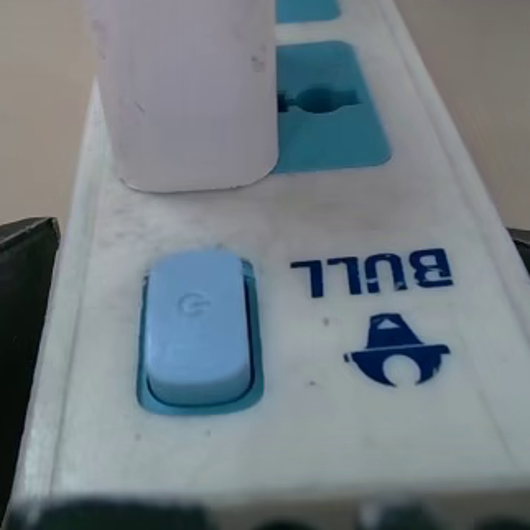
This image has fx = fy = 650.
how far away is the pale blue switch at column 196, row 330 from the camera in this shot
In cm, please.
It's 7 centimetres away.
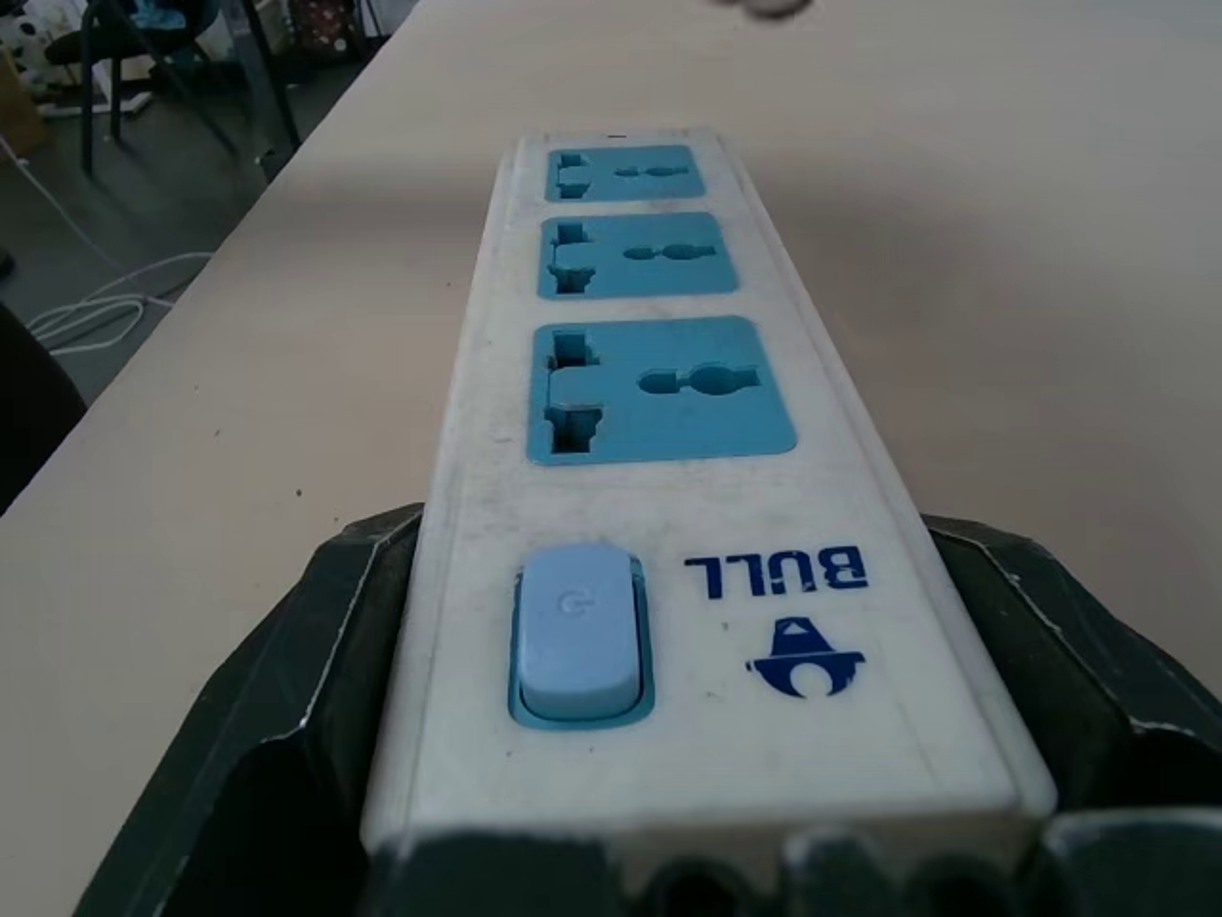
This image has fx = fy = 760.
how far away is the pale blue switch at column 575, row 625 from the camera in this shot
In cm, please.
It's 7 centimetres away.
